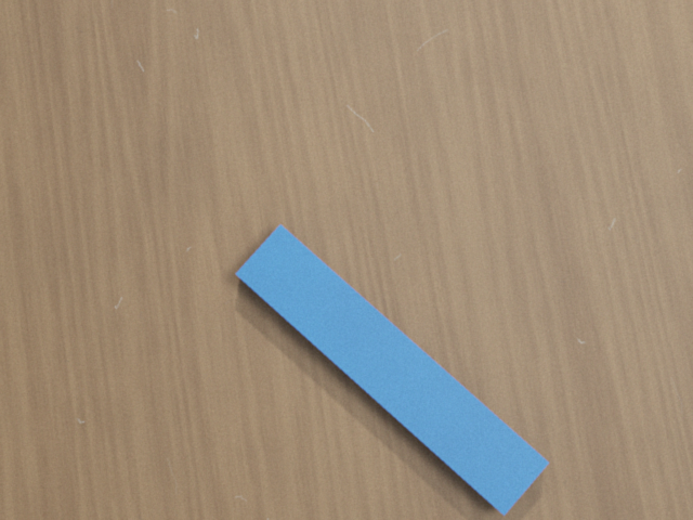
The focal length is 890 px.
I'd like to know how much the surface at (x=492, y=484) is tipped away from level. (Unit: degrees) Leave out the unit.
0
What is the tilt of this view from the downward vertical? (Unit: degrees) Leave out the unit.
7
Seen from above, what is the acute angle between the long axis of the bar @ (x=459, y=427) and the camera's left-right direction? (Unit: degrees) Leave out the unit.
42
